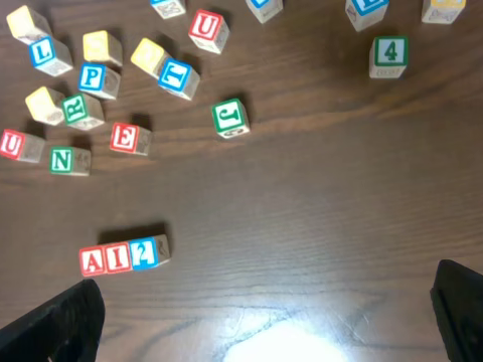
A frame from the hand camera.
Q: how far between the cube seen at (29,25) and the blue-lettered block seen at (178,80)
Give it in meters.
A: 0.204 meters or so.
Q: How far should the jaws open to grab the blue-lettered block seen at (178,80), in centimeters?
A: 4.1 centimeters, roughly.
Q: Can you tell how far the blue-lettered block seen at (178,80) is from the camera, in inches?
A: It's 13.5 inches away.
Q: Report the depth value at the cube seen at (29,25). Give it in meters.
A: The cube seen at (29,25) sits about 0.380 meters away.
